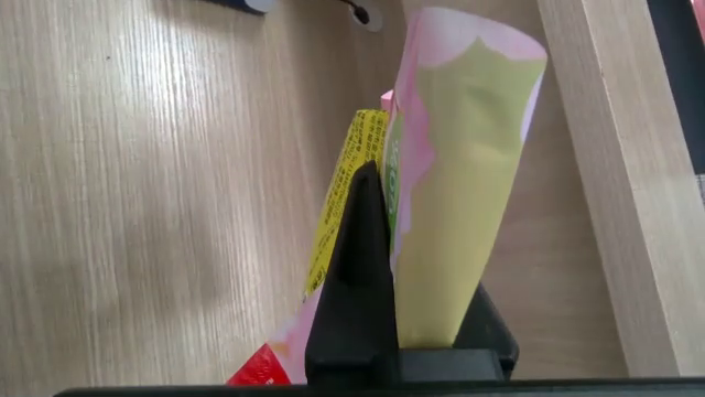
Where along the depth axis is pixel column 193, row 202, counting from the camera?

It's about 330 mm away.

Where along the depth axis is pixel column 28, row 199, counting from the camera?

It's about 260 mm away.

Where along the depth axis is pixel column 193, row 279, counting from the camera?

It's about 320 mm away.

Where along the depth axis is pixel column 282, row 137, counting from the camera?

It's about 400 mm away.

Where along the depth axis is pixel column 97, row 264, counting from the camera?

It's about 279 mm away.

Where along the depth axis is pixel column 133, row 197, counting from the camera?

It's about 301 mm away.

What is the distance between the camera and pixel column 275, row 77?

It's 407 mm away.

